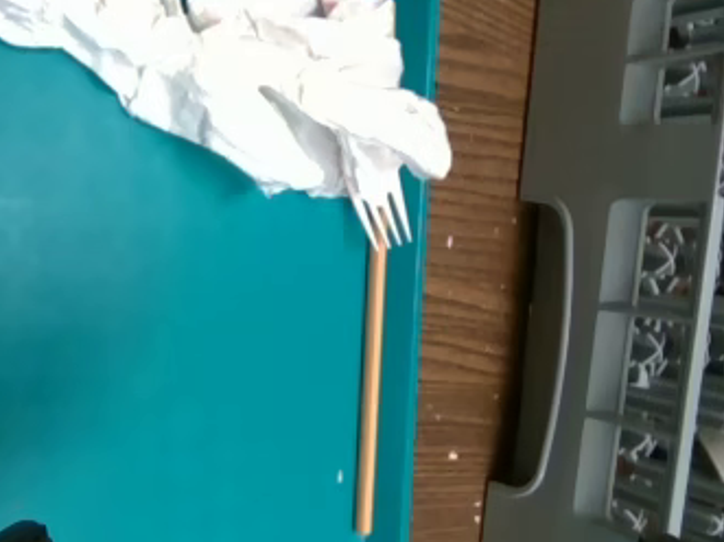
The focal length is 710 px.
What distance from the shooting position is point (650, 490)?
32.4 centimetres

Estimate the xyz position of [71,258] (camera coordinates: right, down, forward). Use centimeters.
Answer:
(-10.1, -0.4, 24.4)

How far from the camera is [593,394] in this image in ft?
1.121

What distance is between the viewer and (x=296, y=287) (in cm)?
29.9

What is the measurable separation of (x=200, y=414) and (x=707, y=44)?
0.866 ft

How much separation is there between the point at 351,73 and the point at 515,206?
0.470 feet

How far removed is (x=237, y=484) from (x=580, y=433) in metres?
0.168

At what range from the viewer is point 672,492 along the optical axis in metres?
0.309

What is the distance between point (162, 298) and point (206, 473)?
7.4 centimetres

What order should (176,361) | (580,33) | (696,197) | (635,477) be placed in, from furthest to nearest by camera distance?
(580,33), (635,477), (696,197), (176,361)

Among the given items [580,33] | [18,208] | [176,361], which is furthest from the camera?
[580,33]

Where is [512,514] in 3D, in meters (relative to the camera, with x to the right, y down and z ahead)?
(0.080, 0.129, 0.371)

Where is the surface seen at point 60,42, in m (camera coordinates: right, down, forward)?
(-0.097, -0.073, 0.229)

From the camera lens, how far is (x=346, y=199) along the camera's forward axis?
0.311 meters

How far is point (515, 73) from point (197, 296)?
0.673 feet

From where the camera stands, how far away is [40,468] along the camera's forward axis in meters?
0.242

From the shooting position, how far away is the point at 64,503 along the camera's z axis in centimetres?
24.8

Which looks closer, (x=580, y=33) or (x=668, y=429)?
(x=668, y=429)

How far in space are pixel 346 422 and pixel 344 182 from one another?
10.9cm

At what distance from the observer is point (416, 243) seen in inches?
12.52

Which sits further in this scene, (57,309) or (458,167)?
(458,167)

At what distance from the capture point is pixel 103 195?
249 mm

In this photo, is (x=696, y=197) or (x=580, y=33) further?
(x=580, y=33)
